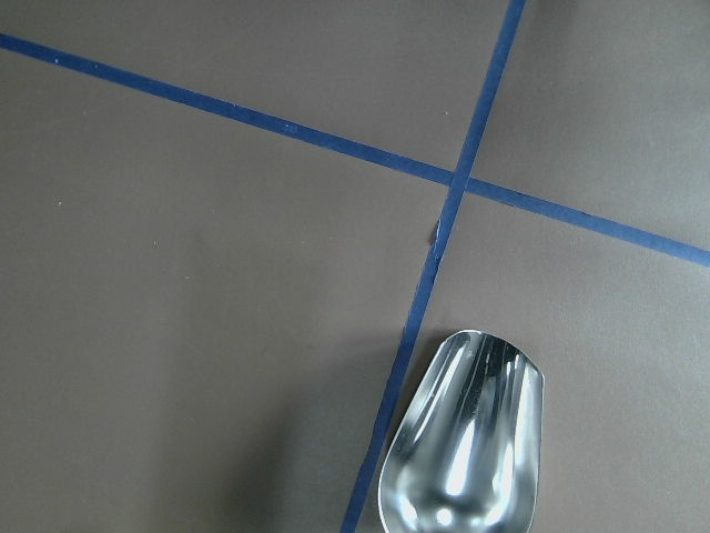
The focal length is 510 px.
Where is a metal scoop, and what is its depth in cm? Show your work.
Pixel: (462, 463)
Opposite edges: (399, 430), (541, 436)
Size in the image = sqrt((541 - 399)^2 + (436 - 430)^2) = 142 px
Actual size: about 9.4 cm
Distance = focal length * actual size / size in the image = 510 * 9.4 / 142 = 33.8 cm
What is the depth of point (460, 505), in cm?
33.0
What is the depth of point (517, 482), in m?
0.334
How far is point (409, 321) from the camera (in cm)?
35.0
